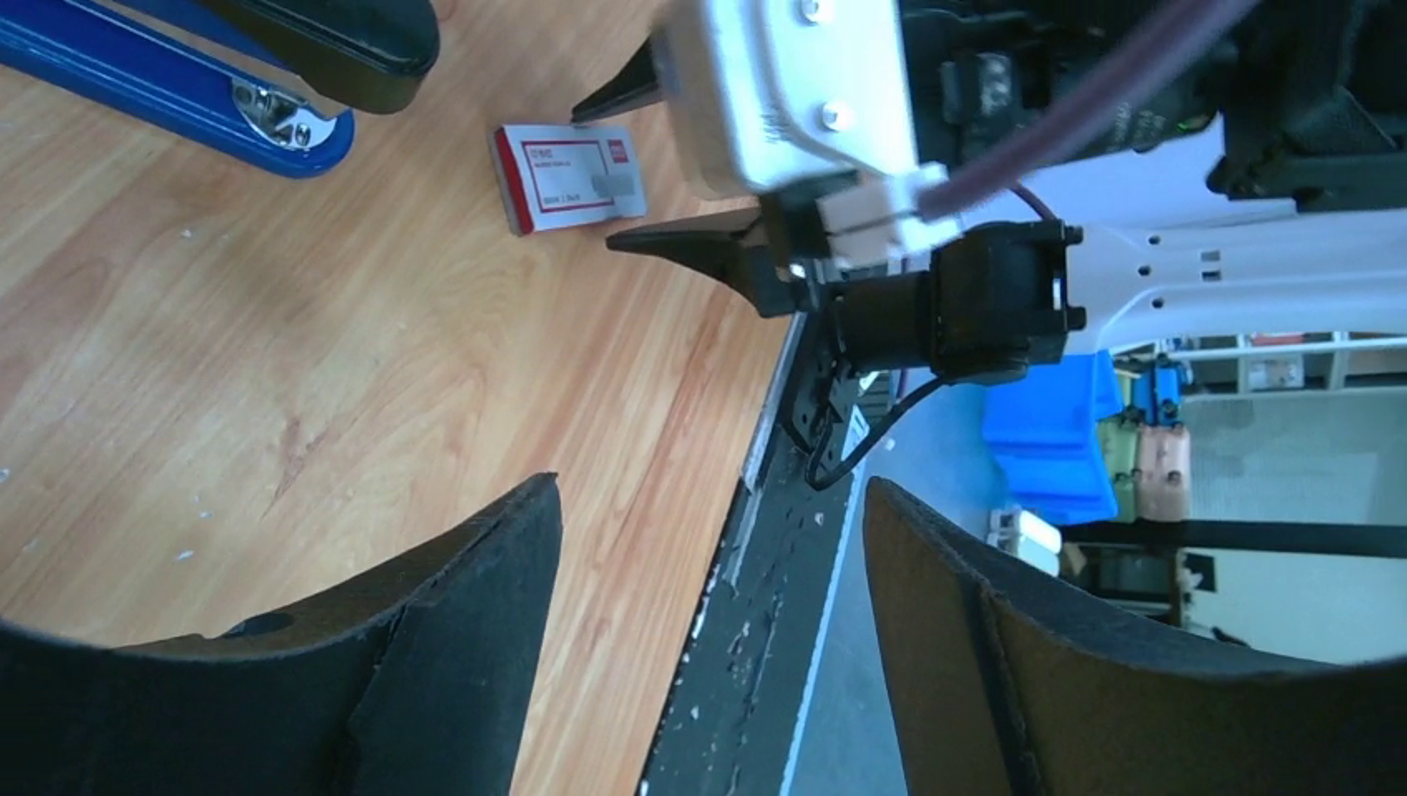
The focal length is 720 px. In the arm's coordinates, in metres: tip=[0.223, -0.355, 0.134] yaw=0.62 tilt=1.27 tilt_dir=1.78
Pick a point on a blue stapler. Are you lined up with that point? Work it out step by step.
Blue stapler: pixel (314, 75)
Where the gripper would land if lowered straight down: (389, 498)
Gap right in the picture ~ -0.057 m
Gap up in the picture ~ 0.094 m
Picture right, in the arm's axes = (cos(yaw), sin(yaw)) = (cos(0.62), sin(0.62)) = (0.814, 0.581)
Picture up, in the arm's axes = (-sin(yaw), cos(yaw)) = (-0.581, 0.814)
Move = gap right * picture right + gap up * picture up = -0.057 * (0.814, 0.581) + 0.094 * (-0.581, 0.814) = (-0.101, 0.043) m
Goal = tip + move = (0.223, -0.355) + (-0.101, 0.043) = (0.122, -0.312) m
Distance to move = sqrt((-0.101)**2 + 0.043**2) = 0.110 m
Lined up (within 0.02 m)? 0.110 >= 0.02, so no
